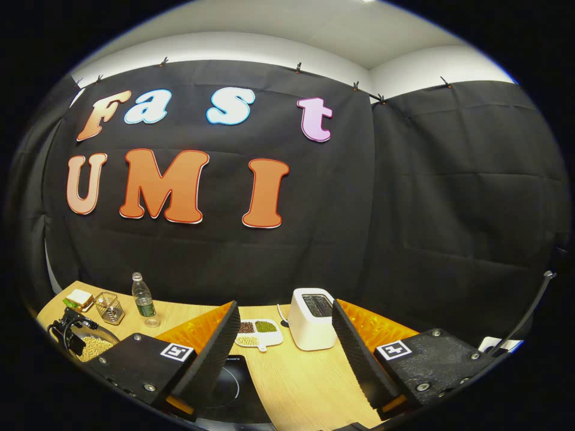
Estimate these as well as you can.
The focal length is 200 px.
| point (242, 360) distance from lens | 337 mm |
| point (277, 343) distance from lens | 413 mm |
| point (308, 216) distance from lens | 719 mm |
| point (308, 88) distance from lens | 661 mm |
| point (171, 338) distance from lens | 71 mm |
